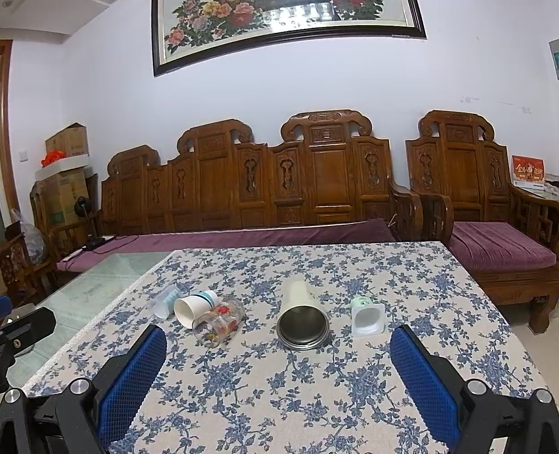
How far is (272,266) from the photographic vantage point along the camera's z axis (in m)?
0.802

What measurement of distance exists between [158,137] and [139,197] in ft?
1.481

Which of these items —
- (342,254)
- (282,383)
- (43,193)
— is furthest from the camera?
(43,193)

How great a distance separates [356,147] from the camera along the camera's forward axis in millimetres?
1484

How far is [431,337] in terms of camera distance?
0.423m

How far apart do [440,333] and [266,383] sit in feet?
1.086

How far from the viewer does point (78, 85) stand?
178.7 centimetres

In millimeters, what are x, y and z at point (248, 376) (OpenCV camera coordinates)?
(-50, 241, 399)

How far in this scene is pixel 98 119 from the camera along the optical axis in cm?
182.8

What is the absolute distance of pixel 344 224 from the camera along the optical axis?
58.03 inches

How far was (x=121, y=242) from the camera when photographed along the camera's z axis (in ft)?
5.487

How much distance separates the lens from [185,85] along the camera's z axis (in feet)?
5.332

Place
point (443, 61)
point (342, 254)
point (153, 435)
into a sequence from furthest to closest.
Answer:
point (443, 61) → point (342, 254) → point (153, 435)

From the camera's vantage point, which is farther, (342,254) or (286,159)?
(286,159)

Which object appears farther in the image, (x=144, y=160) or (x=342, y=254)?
(x=144, y=160)

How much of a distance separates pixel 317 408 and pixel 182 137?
1.763m

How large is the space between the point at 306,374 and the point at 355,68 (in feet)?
5.244

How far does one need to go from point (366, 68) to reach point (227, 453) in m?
1.767

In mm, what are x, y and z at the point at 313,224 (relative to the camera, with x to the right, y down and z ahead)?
(190, -17, 1555)

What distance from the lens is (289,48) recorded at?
144.0 centimetres

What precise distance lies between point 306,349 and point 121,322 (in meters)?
0.457

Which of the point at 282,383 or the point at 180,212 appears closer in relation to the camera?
the point at 282,383

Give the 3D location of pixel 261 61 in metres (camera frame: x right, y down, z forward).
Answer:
(-0.108, -1.032, 1.495)
